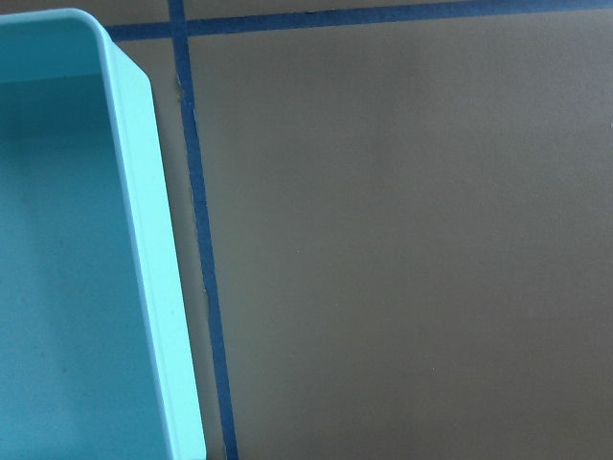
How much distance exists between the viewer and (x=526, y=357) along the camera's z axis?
35.8 centimetres

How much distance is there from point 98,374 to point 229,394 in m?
0.10

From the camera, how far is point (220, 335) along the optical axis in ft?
1.11

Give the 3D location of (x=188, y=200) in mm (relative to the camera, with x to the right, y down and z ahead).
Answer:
(-86, -20, 319)

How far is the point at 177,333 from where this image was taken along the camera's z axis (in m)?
0.29

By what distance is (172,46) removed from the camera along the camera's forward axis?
300 mm

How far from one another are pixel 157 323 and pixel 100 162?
13.5 cm

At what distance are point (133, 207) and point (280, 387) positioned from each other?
19.9 cm

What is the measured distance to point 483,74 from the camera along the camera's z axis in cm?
31.5

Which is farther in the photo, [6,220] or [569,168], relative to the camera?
[569,168]

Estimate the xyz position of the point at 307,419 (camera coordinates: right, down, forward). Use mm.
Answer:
(0, 154, 357)

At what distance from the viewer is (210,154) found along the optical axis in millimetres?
314

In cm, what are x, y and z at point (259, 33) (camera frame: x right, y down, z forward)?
(-3.3, -13.3, 30.1)

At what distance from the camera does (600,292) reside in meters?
0.35

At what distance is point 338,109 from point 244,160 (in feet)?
0.25

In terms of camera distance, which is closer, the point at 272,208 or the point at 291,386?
the point at 272,208

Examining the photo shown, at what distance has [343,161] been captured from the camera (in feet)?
1.05

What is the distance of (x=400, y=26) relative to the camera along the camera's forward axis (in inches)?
12.04

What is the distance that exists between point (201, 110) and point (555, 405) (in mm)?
366

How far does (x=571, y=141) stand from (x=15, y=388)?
0.46 metres
